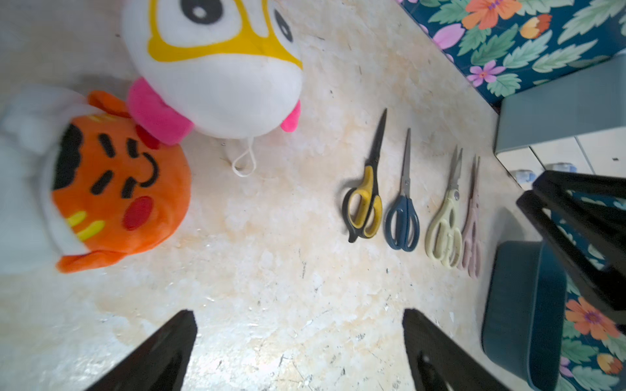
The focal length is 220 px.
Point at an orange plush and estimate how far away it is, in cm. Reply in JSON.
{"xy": [122, 177], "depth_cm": 12.1}
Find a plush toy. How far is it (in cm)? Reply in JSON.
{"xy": [96, 186], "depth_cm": 11.4}
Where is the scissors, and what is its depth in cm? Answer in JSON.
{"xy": [403, 208], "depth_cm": 30.2}
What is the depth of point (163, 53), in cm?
11.7
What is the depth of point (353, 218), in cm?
27.0
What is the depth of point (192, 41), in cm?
11.7
